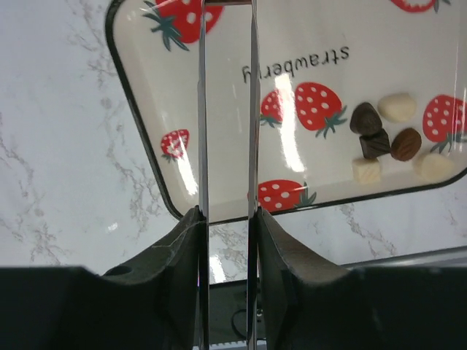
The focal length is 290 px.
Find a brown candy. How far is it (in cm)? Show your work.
Pixel: (406, 146)
Endpoints: (396, 136), (415, 154)
Apparent size = √((415 - 396)² + (154 - 136)²) = 26 px
Real size ≈ 2.7 cm
Depth = focal length · real size / apparent size = 290 · 2.7 / 26 = 30.1 cm
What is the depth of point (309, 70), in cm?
29.1
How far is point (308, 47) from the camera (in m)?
0.283
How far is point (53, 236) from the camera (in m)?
0.407
